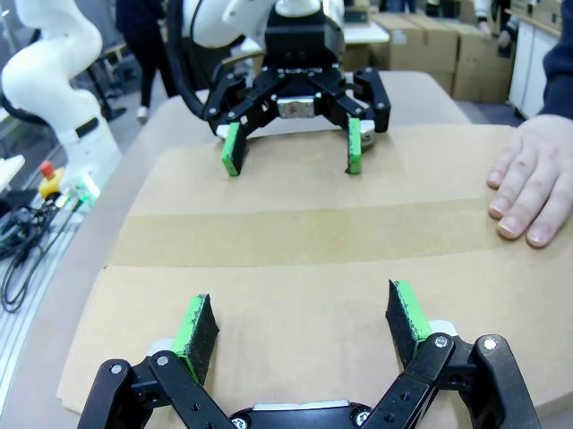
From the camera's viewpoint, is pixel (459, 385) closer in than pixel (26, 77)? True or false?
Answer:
true
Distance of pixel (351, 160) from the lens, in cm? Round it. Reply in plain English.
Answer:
The depth is 21 cm.
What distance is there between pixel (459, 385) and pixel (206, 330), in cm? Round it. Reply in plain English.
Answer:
Straight line: 10 cm.
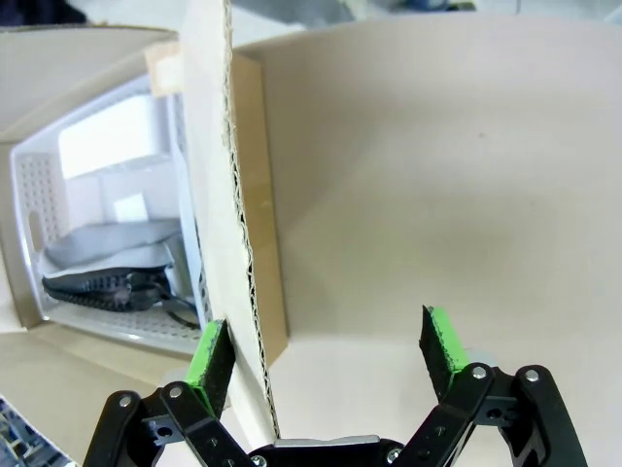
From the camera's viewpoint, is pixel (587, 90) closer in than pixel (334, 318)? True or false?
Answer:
true
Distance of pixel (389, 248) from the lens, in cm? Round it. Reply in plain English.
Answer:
The depth is 27 cm.
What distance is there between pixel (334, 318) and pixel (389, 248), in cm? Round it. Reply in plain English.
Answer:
Straight line: 8 cm.
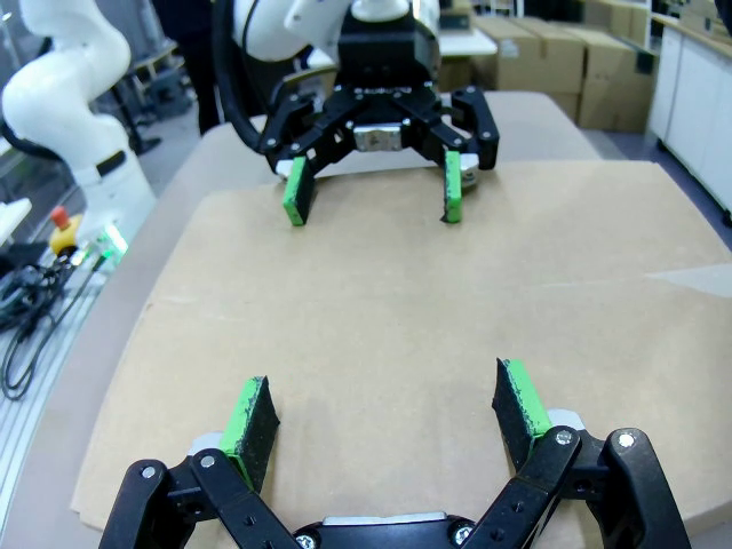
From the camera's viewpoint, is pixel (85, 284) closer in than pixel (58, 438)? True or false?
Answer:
false
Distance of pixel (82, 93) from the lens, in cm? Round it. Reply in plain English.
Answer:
The depth is 46 cm.
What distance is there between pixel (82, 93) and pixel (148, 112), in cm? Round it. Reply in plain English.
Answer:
Straight line: 344 cm.
